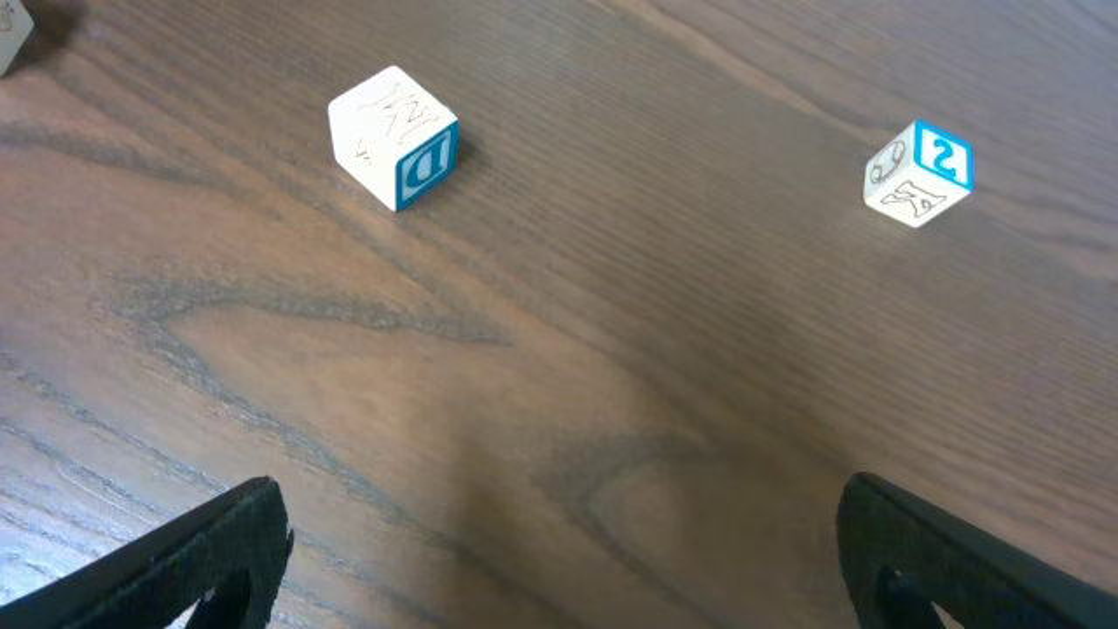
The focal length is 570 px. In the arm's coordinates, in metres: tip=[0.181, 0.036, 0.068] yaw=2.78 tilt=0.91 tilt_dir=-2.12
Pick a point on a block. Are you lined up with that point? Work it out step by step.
Block: at (917, 182)
Going straight down, the gripper lands at: (488, 550)
Offset right in the picture ≈ 0.174 m
Offset up in the picture ≈ 0.147 m
Picture right, in the arm's axes = (cos(yaw), sin(yaw)) = (cos(2.78), sin(2.78)) = (-0.935, 0.354)
Picture up, in the arm's axes = (-sin(yaw), cos(yaw)) = (-0.354, -0.935)
Move = offset right * picture right + offset up * picture up = 0.174 * (-0.935, 0.354) + 0.147 * (-0.354, -0.935) = (-0.215, -0.076) m
Target = tip + move = (0.181, 0.036) + (-0.215, -0.076) = (-0.034, -0.040) m
Length of the move = sqrt((-0.215)^2 + (-0.076)^2) = 0.228 m
Lined up (within 0.02 m)? 0.228 >= 0.02, so no
